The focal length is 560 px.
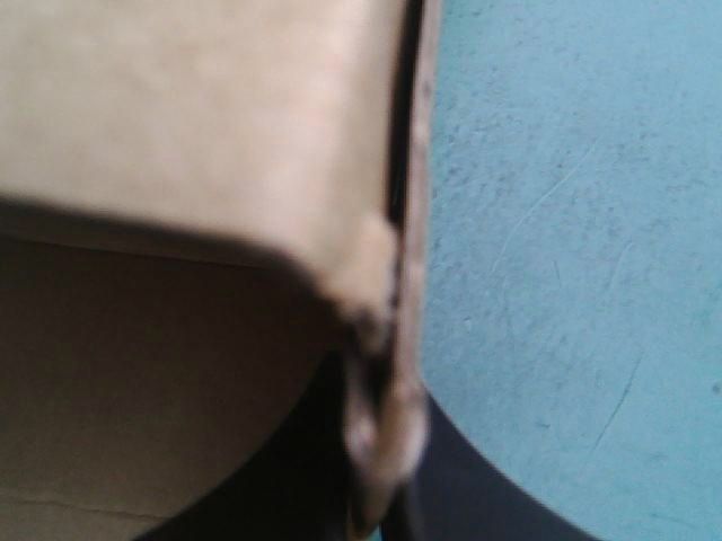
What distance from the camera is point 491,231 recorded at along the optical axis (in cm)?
25.8

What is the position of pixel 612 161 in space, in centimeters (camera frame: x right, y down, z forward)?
(12.4, -4.1, 27.6)

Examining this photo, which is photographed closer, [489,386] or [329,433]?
[329,433]

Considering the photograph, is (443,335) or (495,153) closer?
(443,335)

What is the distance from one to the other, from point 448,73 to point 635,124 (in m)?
0.098

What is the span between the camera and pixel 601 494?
0.212 m

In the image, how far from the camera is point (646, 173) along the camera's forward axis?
27.3 centimetres

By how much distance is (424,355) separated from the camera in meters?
0.232

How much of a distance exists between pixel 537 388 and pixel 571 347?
24 mm

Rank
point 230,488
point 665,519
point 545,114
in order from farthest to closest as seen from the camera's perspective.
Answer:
point 545,114
point 665,519
point 230,488

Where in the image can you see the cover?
(203,113)

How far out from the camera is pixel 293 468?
0.075 metres

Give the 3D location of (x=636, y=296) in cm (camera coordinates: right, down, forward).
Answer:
(12.1, 2.3, 24.6)

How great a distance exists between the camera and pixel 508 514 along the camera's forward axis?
6.5 cm

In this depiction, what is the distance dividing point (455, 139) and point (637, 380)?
0.136 metres

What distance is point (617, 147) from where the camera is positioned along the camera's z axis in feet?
0.917

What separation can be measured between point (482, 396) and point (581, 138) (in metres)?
0.142

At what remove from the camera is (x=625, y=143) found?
0.281 m
